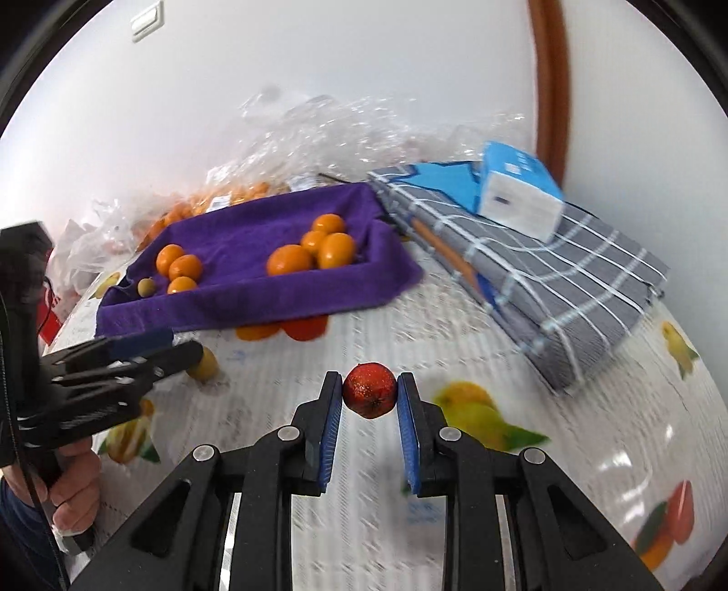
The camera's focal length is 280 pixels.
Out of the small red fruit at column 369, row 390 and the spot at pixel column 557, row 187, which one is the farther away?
the spot at pixel column 557, row 187
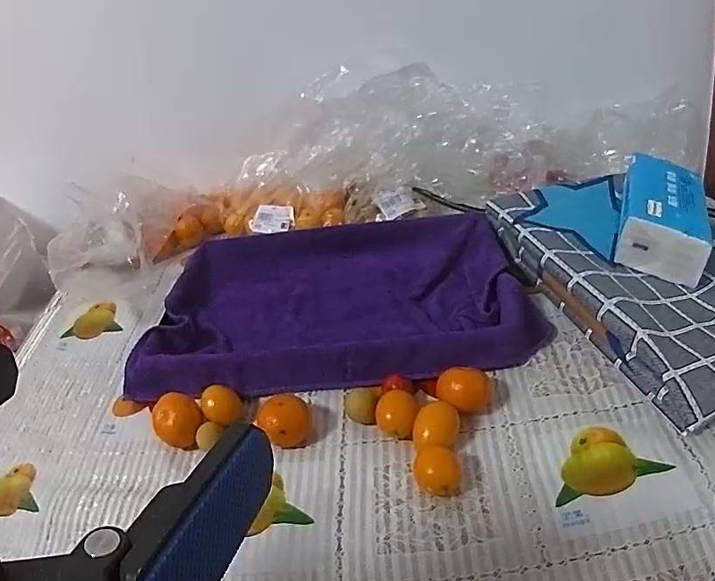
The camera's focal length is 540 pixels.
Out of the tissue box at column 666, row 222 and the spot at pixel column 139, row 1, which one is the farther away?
the spot at pixel column 139, row 1
